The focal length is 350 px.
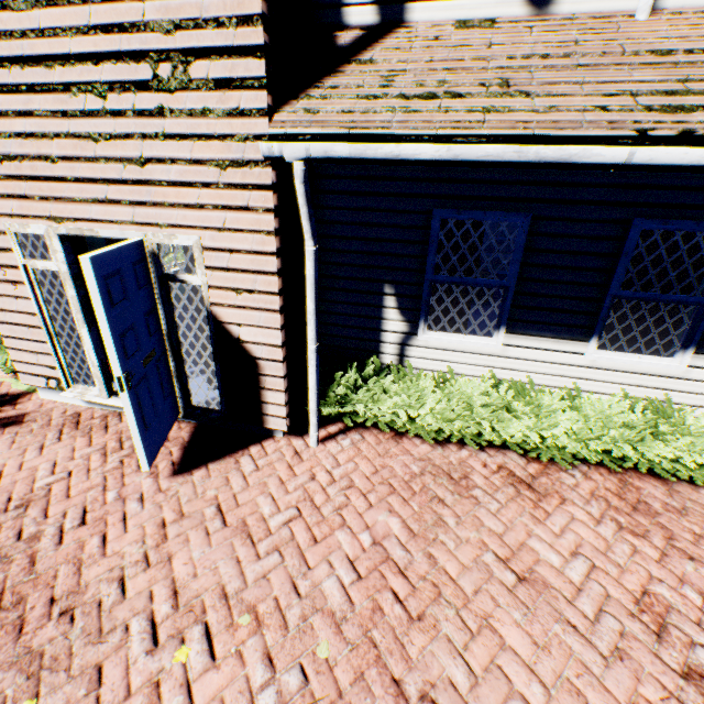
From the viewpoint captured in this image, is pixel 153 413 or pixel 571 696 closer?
pixel 571 696

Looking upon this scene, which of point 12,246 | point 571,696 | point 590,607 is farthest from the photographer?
point 12,246

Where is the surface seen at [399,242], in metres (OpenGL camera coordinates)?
(0.57, 1.31, -4.22)

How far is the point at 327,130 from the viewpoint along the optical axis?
2.79m

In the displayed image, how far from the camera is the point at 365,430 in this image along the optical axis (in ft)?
15.4

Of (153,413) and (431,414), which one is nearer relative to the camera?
(153,413)

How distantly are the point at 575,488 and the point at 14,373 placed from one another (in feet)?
27.3

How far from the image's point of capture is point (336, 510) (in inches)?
139

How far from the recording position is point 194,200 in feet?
11.1

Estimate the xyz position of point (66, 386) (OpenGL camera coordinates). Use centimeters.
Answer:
(-400, -49, -494)

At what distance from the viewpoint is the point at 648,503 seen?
366 centimetres

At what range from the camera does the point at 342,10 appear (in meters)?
3.45

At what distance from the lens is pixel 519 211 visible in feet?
12.5

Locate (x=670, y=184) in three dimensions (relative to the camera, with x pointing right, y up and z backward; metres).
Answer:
(3.10, 1.63, -3.42)

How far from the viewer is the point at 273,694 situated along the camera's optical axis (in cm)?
225

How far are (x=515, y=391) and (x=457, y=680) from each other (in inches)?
115

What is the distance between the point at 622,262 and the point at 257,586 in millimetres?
4708

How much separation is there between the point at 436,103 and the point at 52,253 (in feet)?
14.4

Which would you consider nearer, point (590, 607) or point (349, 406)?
point (590, 607)

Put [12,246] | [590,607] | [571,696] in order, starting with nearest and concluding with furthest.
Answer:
[571,696] < [590,607] < [12,246]

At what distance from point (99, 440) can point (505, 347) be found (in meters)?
5.28

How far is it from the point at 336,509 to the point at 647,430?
3.43 metres

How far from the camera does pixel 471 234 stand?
4.35 metres
